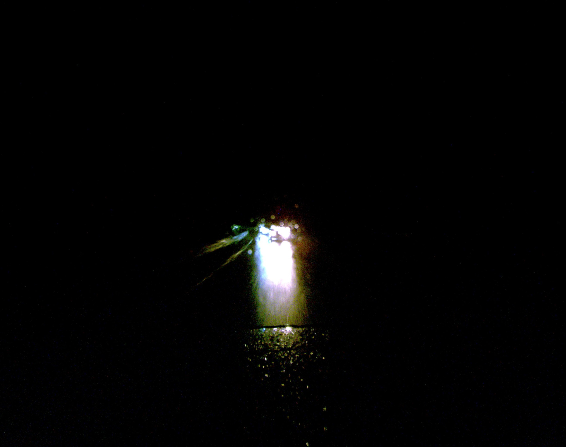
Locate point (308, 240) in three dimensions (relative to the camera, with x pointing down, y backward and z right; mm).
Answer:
(1342, -18135, 2204)

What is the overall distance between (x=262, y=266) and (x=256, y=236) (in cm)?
1924

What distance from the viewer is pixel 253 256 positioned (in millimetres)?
10281

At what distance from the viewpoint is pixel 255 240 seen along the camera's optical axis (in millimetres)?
20562

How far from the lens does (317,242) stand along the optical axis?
1618cm

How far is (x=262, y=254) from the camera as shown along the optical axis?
11.0 m

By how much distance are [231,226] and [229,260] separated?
61.1 ft

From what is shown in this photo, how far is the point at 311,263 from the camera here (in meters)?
8.34

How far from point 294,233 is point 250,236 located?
6.98m

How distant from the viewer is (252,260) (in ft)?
30.4

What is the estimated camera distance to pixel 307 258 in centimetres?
943

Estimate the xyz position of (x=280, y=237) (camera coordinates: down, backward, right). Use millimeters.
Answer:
(1165, -19063, -356)

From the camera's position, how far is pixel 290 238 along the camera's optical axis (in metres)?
20.9

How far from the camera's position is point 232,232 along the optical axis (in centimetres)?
2684

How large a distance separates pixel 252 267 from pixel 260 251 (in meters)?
4.40

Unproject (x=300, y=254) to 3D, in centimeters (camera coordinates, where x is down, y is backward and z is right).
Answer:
(154, -1056, 88)
